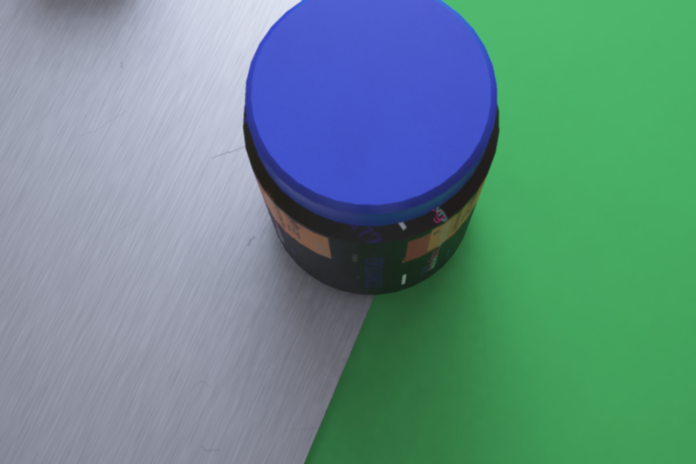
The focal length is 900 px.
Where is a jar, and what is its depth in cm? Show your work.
Pixel: (371, 137)
Edges: (245, 147), (496, 147)
Span in pixels = 496 - 245 = 251 px
Physical span ~ 7.1 cm
Depth = focal length * physical span / span in pixels = 900 * 7.1 / 251 = 25.5 cm
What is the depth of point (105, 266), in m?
0.333
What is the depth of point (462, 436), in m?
0.316
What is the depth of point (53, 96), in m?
0.352
